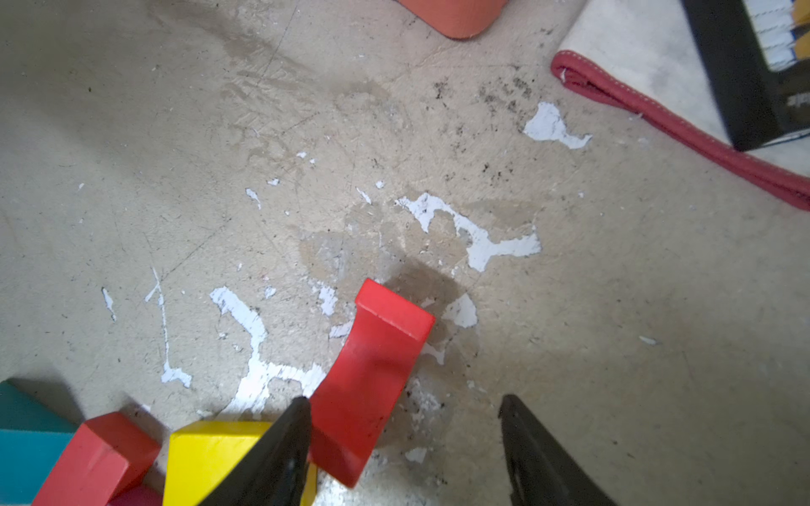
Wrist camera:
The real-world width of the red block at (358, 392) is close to 3 centimeters.
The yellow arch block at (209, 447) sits 12 centimeters from the camera.
